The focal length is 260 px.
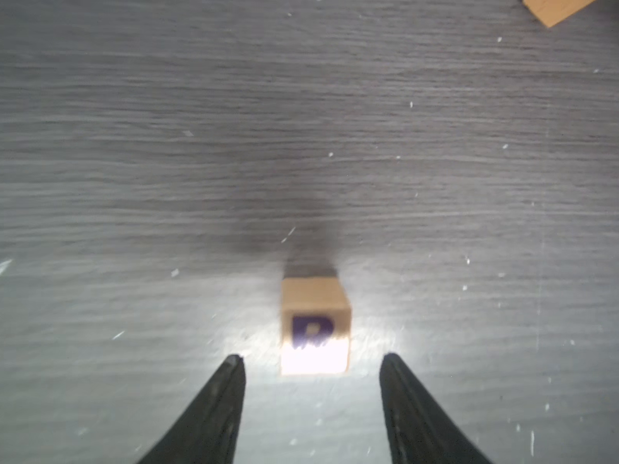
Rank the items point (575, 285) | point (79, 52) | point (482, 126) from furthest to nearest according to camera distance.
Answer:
point (575, 285) > point (482, 126) > point (79, 52)

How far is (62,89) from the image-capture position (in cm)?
10.6

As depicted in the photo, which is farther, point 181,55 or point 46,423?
point 46,423

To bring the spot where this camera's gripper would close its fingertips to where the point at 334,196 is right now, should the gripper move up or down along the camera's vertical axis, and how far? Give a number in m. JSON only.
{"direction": "up", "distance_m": 0.064}

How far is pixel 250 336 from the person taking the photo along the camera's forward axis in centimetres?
13.5

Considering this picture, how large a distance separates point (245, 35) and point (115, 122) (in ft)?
0.219

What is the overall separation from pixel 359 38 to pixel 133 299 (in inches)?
6.13

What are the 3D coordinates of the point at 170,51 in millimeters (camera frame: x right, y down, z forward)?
(-59, -72, 108)

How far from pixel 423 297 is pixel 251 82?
131 mm

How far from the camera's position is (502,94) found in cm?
12.5

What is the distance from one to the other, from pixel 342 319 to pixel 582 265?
0.145 metres

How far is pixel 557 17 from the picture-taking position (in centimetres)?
11.6

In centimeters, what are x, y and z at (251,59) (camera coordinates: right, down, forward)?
(-2.6, -7.1, 11.2)

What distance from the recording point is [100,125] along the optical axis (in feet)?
0.362

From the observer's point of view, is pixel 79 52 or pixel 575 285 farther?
pixel 575 285

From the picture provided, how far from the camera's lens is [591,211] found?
140 millimetres

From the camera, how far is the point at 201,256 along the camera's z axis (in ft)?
0.409

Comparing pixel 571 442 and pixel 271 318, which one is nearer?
pixel 271 318

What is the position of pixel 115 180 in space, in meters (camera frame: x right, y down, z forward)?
(-0.087, -0.022, 0.115)

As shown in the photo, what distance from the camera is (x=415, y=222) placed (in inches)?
5.20

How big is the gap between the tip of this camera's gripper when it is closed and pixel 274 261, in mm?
50

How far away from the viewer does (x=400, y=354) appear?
145mm

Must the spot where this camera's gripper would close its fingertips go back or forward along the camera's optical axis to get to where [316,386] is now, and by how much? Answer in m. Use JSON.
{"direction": "forward", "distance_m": 0.047}

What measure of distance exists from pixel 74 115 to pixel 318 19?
0.113 meters

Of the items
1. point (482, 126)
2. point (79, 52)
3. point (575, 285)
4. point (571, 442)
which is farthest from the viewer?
point (571, 442)

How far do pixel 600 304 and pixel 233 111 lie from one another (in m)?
0.222

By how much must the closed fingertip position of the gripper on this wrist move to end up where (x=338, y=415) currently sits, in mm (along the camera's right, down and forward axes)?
(18, 48, 52)
